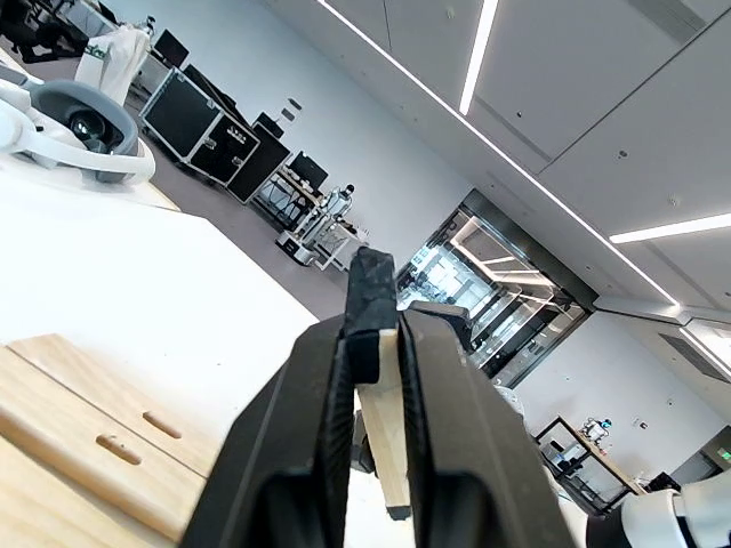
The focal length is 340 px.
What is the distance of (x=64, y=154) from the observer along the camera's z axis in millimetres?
440

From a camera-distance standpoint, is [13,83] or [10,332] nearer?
[10,332]

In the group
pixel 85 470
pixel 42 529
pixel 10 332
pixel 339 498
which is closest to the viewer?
pixel 339 498

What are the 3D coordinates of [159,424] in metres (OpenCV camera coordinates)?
(-0.161, 0.094, 0.261)

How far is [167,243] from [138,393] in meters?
0.356

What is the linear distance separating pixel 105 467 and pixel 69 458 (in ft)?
0.065

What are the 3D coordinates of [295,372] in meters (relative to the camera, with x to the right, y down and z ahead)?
(-0.016, 0.015, 0.072)

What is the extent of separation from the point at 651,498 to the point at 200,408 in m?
0.382

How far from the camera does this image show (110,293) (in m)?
0.364

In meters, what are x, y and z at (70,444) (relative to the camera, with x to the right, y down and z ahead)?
(-0.179, 0.086, 0.203)

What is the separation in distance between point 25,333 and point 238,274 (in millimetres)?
390

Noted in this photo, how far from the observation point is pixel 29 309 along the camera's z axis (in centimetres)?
27.9

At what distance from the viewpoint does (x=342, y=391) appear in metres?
0.072

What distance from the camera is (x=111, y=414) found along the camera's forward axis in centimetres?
23.7

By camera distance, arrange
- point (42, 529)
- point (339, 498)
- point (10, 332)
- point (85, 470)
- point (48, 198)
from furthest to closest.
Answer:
point (48, 198) > point (10, 332) > point (85, 470) > point (42, 529) > point (339, 498)

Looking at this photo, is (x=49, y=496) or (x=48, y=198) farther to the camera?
(x=48, y=198)

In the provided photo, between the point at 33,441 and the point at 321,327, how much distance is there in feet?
0.717

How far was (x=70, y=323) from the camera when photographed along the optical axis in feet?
0.977

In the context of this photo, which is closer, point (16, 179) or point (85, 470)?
point (85, 470)

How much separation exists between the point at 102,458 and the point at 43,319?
0.497ft

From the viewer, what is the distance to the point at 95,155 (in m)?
0.472

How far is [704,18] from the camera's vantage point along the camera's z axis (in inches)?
61.72

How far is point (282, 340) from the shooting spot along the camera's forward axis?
551mm
